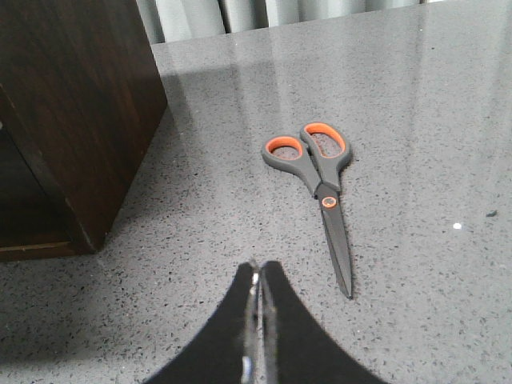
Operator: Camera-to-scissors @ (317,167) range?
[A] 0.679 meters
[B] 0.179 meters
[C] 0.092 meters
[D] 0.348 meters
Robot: D
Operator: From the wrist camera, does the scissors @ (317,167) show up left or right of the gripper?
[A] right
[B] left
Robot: A
